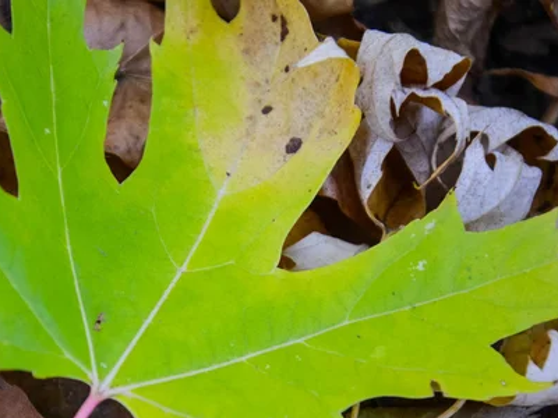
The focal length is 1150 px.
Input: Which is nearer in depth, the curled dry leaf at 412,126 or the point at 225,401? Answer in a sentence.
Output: From the camera's viewpoint, the closer of the curled dry leaf at 412,126 and the point at 225,401 is the point at 225,401.
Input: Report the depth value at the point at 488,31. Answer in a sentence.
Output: In this image, the depth of the point at 488,31 is roughly 22.6cm.
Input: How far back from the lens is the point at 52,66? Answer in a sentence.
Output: Seen from the camera, the point at 52,66 lies at a depth of 17.2cm.
